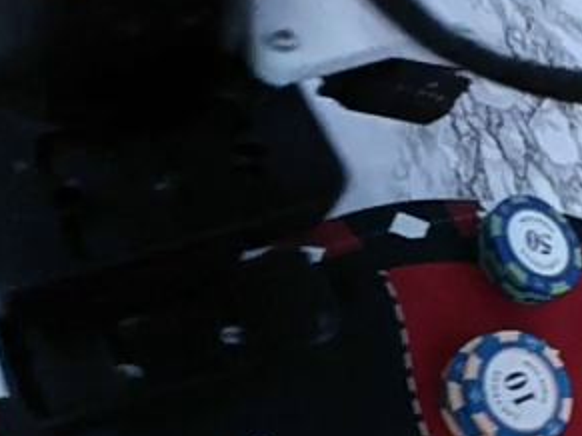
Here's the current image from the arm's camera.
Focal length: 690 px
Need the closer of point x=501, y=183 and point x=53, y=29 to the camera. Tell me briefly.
Point x=53, y=29 is the nearer one.
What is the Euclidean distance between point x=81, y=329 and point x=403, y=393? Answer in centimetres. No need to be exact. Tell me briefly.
That's roughly 13cm.
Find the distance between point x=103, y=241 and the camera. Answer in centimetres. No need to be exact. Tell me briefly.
10cm, roughly.
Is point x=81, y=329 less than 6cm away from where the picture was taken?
no
